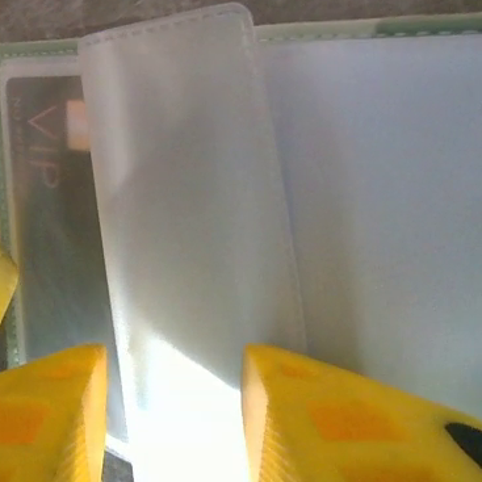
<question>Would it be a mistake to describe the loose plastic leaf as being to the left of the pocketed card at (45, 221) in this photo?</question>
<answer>Yes</answer>
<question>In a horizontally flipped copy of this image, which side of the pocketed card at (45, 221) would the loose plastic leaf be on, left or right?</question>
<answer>Left</answer>
